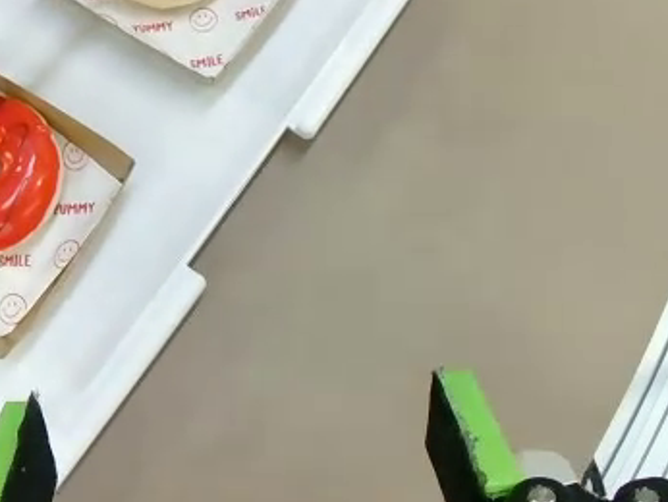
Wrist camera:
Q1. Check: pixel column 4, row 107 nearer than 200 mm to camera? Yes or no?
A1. no

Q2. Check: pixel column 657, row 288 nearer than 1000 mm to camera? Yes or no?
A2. yes

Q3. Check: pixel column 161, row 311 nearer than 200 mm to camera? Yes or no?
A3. no

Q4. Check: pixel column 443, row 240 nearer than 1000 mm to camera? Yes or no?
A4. yes

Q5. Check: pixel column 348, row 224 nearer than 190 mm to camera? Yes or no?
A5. no

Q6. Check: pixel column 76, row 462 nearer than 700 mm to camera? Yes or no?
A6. yes

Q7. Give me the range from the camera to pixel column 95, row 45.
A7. Estimated at 400 mm.

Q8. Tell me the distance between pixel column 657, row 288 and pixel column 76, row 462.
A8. About 373 mm.

